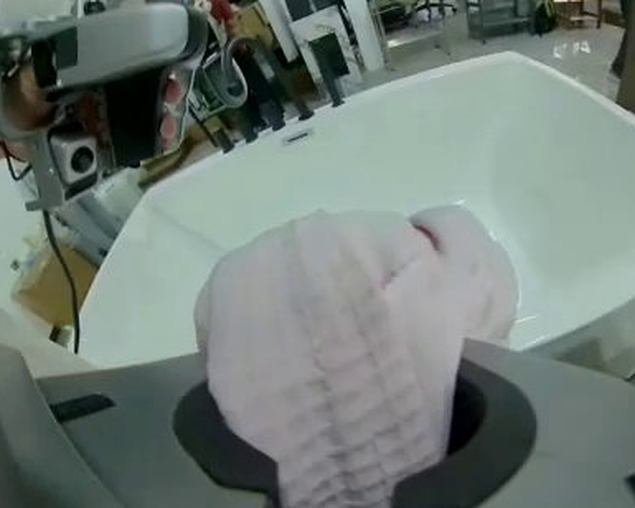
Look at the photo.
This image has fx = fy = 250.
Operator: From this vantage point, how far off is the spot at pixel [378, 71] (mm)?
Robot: Around 2087 millimetres.
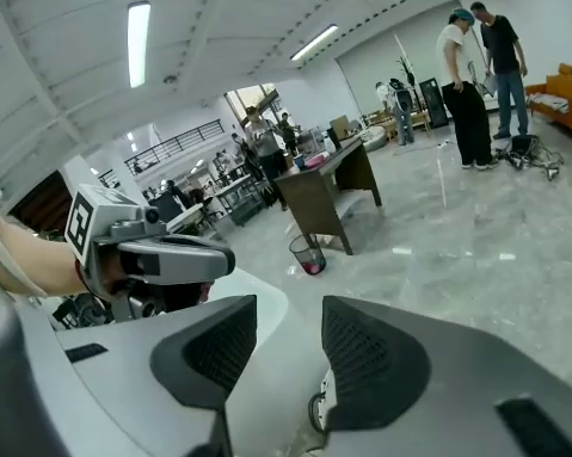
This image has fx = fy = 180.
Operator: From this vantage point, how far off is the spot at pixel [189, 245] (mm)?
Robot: Around 177 millimetres.
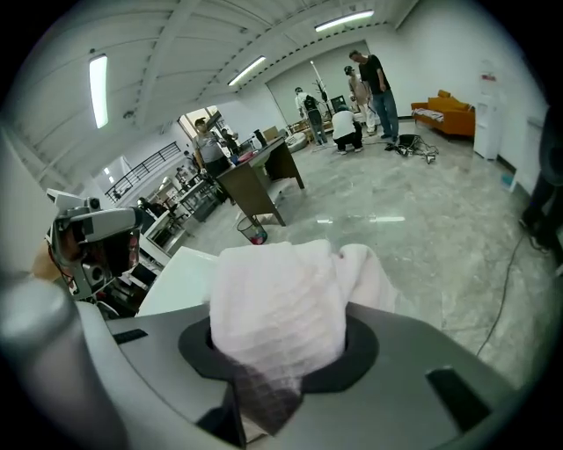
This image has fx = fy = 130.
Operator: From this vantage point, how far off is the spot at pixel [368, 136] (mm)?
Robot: Around 2219 millimetres.
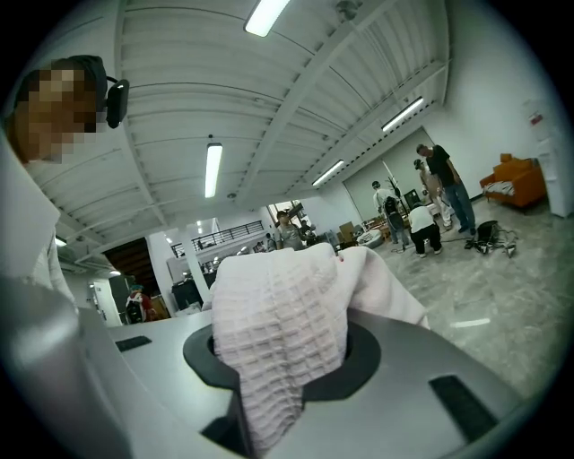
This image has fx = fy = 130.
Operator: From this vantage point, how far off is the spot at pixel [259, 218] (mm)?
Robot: Around 5334 millimetres.
